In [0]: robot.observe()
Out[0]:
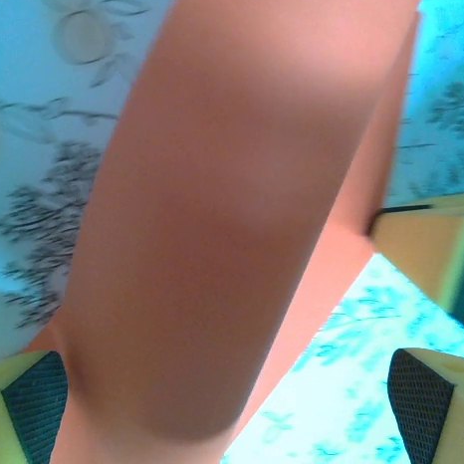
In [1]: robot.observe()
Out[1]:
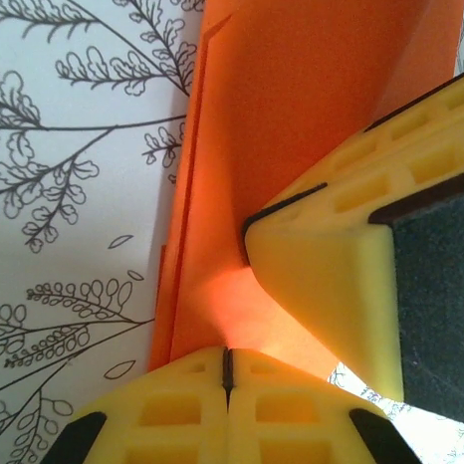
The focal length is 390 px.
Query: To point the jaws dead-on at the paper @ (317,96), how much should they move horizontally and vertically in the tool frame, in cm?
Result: right 2.1 centimeters, then up 5.9 centimeters
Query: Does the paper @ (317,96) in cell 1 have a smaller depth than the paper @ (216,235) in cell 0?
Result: yes
